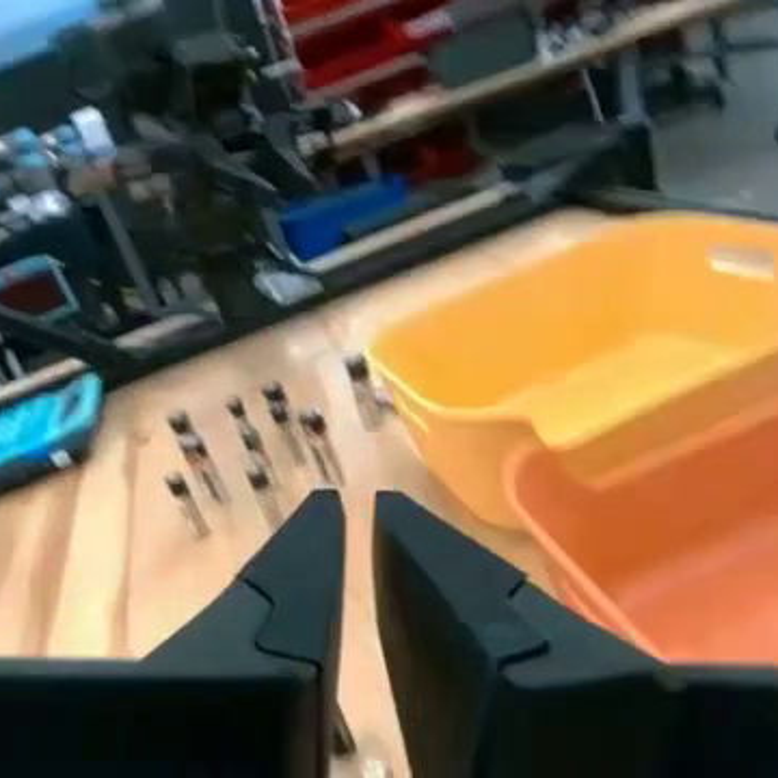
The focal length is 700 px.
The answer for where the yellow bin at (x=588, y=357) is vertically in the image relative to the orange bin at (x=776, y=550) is up.
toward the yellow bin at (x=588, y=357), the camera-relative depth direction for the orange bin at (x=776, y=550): farther
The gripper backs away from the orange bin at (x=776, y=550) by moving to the left.
